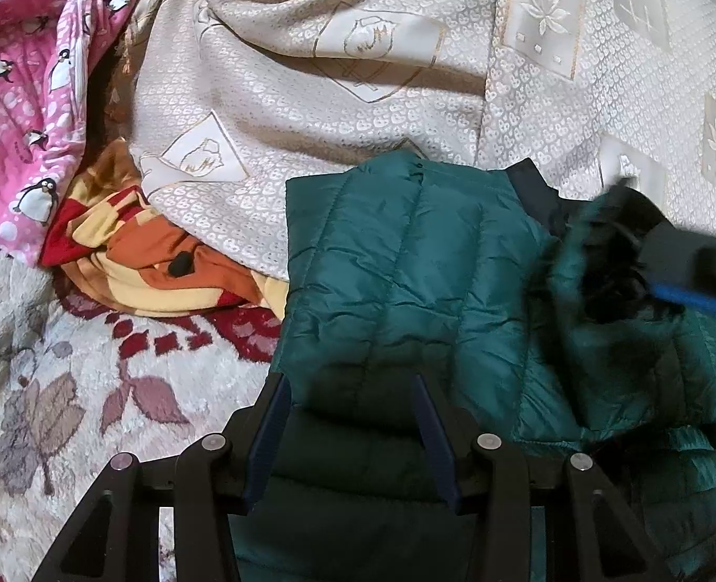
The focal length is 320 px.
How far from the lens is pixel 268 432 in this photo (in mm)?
87

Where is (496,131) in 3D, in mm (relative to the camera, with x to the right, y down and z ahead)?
(123, -142, 244)

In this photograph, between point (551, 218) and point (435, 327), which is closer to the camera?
point (435, 327)

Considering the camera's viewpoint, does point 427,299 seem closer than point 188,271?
Yes

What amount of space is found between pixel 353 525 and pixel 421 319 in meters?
0.12

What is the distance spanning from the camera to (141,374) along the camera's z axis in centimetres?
19.2

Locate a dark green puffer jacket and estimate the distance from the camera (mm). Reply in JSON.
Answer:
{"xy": [405, 271], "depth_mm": 189}

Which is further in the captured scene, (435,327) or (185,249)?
(185,249)

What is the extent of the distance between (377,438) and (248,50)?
353 mm

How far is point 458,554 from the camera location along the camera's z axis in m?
0.10

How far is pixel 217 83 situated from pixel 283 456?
1.108 feet

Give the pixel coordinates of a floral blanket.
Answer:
(38, 391)

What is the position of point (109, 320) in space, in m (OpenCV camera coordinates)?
(-0.228, 0.026, 0.232)

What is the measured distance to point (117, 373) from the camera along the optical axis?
19.0cm

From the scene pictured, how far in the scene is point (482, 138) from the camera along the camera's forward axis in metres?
0.25

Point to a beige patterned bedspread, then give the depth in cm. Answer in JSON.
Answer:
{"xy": [353, 76], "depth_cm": 28.7}

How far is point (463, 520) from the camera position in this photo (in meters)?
0.12

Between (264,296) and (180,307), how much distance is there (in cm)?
7.2

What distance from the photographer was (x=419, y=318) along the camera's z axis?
18.2 cm

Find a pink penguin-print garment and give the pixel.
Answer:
[12, 103]

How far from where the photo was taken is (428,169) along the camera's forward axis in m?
0.24
